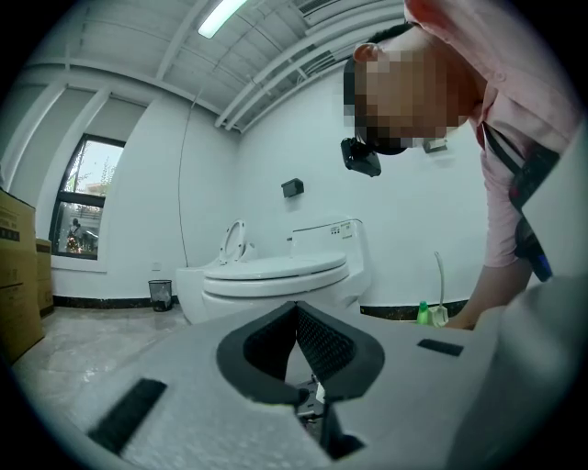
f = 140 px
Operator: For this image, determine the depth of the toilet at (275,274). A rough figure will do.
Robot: 9 inches
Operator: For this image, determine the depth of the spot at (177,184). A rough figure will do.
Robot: 51 inches
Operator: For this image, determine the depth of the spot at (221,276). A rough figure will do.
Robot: 9 inches
